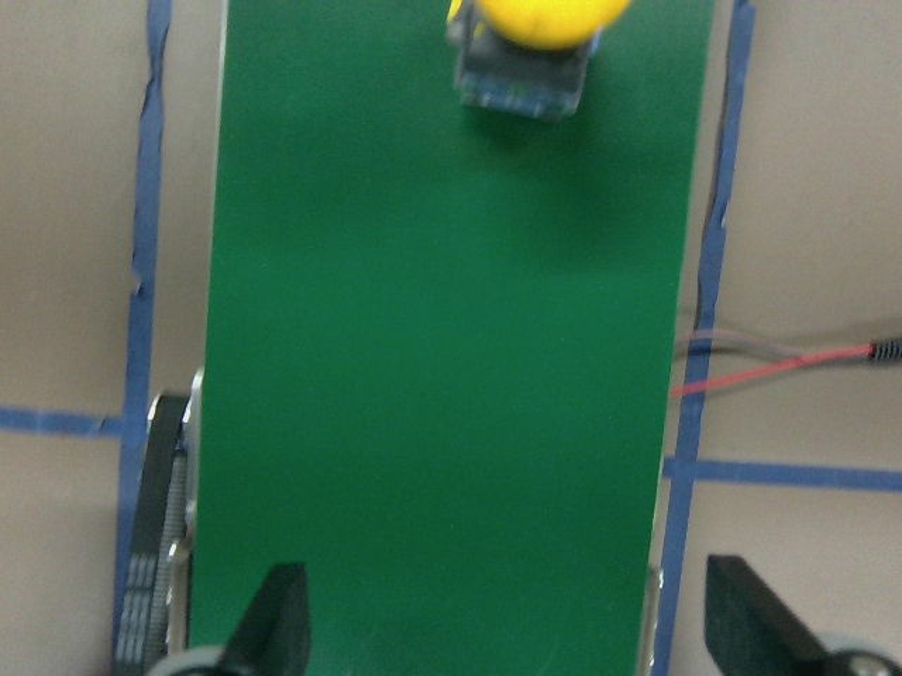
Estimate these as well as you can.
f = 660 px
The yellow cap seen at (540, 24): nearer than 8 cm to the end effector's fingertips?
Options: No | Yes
No
